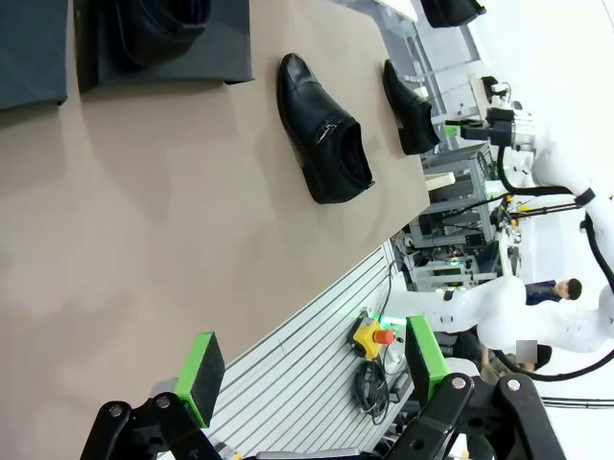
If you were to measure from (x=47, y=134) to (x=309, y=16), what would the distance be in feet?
1.91

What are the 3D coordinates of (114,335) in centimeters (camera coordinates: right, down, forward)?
(-20.7, 10.7, 32.2)

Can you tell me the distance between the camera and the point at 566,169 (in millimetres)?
599

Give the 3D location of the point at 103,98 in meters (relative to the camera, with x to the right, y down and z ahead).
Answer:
(-0.235, -0.157, 0.329)

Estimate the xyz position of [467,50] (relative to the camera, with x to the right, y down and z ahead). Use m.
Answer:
(1.528, -1.782, 2.775)

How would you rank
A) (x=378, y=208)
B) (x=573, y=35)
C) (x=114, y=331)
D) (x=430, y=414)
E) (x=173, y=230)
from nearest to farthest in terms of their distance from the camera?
(x=430, y=414)
(x=114, y=331)
(x=173, y=230)
(x=378, y=208)
(x=573, y=35)

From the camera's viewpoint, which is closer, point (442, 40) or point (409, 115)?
point (409, 115)

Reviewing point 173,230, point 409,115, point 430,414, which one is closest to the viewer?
point 430,414

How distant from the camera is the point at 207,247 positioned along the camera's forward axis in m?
0.43

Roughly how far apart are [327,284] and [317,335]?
0.22 meters

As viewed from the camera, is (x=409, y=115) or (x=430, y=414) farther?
(x=409, y=115)

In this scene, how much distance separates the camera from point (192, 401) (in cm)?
10.5

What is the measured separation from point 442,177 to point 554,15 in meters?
2.56

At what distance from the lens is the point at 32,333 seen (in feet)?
0.83

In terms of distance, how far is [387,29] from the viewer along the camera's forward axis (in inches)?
120.23

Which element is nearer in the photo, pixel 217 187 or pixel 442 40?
pixel 217 187

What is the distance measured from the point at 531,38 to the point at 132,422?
11.834 ft

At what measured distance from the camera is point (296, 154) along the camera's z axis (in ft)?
1.88

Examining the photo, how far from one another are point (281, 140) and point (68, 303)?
1.302 ft

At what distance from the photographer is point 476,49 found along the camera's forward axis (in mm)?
2570

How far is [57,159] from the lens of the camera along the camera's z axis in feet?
0.95

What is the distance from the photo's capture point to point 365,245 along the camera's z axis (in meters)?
0.71

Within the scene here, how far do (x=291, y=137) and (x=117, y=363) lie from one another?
0.43m
